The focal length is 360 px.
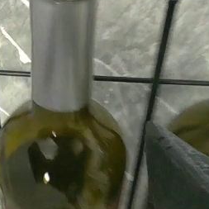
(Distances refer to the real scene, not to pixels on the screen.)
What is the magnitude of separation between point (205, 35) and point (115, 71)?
0.329ft

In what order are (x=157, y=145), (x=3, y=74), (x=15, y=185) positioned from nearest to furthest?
(x=157, y=145), (x=15, y=185), (x=3, y=74)

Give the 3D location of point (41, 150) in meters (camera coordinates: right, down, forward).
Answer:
(-0.030, 0.022, 0.169)

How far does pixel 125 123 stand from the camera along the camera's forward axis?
0.356 m

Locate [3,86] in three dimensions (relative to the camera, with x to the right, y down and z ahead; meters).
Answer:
(-0.101, -0.018, 0.351)

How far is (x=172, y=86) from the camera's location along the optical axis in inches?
14.30

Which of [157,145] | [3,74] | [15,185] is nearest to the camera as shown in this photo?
[157,145]

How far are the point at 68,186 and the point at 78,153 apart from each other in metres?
0.017

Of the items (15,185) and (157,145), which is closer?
(157,145)

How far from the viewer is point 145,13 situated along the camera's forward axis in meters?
0.370

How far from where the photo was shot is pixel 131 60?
1.193ft

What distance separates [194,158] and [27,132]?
0.307ft

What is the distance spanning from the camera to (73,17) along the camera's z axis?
0.132 m

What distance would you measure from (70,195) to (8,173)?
33mm

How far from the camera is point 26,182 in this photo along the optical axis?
0.570 ft

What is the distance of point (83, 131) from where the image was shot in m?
0.168

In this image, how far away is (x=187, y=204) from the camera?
96mm

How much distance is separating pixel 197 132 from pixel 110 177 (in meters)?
0.050

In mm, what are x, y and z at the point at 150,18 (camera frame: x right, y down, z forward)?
(47, -89, 369)

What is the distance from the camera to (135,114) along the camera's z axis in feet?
1.173

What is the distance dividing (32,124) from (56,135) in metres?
0.014
